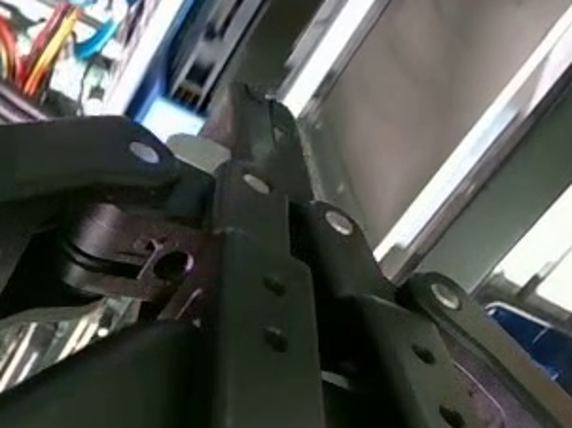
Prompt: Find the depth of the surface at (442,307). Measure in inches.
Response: about 4.8 inches

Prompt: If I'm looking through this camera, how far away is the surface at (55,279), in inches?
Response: about 4.2 inches

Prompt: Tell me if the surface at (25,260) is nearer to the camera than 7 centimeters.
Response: no

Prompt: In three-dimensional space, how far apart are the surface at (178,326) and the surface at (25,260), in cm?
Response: about 3.0 centimeters

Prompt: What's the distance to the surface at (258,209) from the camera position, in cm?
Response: about 11.6 centimeters

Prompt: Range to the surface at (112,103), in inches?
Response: about 7.6 inches

